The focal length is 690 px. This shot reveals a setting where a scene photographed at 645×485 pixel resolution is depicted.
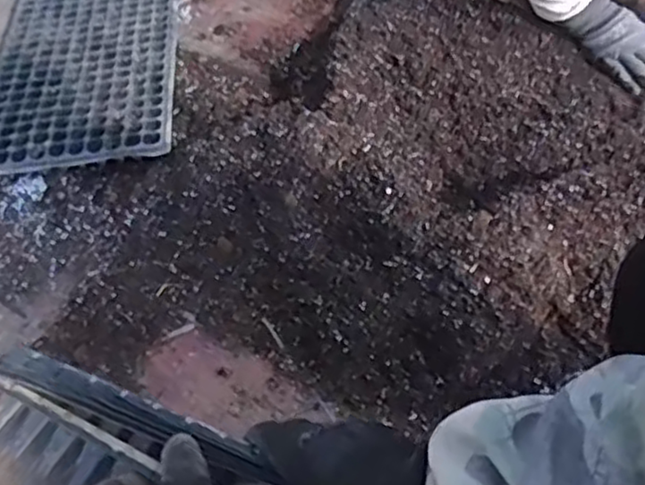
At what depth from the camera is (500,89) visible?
0.950 meters

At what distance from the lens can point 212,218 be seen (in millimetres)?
857

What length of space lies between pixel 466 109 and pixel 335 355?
401mm

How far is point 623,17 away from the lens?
963mm

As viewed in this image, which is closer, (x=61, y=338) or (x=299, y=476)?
(x=299, y=476)

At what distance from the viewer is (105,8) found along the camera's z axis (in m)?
1.157

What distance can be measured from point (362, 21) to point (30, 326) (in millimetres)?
655

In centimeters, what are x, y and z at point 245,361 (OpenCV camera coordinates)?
(-8.6, 13.3, 78.0)

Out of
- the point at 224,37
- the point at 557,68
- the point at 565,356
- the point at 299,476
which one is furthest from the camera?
the point at 224,37

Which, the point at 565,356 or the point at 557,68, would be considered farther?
the point at 557,68

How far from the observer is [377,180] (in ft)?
2.612

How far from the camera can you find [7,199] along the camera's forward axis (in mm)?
953

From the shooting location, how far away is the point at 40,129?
96.5 cm

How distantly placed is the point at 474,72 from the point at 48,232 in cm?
62.4

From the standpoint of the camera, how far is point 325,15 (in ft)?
3.887

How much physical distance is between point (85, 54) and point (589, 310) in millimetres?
826

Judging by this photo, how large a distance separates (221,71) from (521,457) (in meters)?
0.877

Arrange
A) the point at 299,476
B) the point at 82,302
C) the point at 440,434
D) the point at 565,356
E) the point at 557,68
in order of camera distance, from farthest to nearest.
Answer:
1. the point at 557,68
2. the point at 82,302
3. the point at 565,356
4. the point at 299,476
5. the point at 440,434

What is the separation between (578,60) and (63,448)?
2.803 ft

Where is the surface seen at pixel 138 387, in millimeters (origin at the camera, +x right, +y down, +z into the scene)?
(-203, 160, 770)

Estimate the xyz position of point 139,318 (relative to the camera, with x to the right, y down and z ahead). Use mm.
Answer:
(-215, 88, 814)

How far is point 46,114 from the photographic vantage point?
983 mm

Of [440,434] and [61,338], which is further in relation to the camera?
[61,338]
